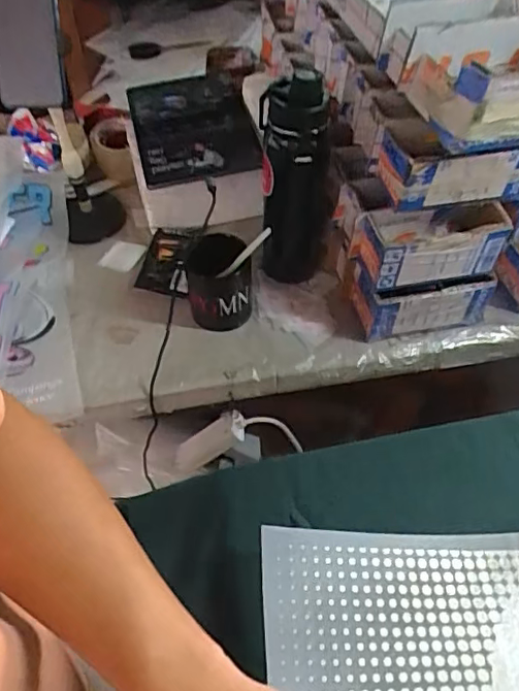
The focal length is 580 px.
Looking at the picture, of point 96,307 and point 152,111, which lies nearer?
point 96,307

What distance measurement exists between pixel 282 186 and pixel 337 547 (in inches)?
18.25

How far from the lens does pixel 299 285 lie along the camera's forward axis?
0.815m

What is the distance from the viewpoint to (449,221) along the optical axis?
70.9cm

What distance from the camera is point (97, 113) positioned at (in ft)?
3.138

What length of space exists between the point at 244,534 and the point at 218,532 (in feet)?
0.070

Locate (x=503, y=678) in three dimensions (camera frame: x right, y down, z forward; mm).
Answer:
(164, 225, 393)

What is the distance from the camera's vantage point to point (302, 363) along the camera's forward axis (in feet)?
2.341

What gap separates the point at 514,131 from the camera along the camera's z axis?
57.7 cm

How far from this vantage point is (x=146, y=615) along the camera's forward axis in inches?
13.17

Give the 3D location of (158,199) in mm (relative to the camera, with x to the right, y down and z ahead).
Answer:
(-144, -207, 819)

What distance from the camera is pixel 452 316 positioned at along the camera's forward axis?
2.445 feet

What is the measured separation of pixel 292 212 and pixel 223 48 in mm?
600

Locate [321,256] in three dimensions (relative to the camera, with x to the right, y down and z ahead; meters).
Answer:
(0.087, -0.125, 0.812)

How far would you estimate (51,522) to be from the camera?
1.098 feet

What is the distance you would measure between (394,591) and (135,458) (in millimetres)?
690

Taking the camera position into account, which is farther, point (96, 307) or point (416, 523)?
point (96, 307)

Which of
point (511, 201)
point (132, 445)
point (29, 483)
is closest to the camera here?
point (29, 483)

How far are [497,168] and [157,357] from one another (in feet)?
1.494

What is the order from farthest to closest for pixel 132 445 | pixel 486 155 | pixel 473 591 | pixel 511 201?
pixel 132 445 > pixel 511 201 > pixel 486 155 > pixel 473 591

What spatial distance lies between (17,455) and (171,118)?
0.653 meters

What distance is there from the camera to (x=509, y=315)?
0.774 metres
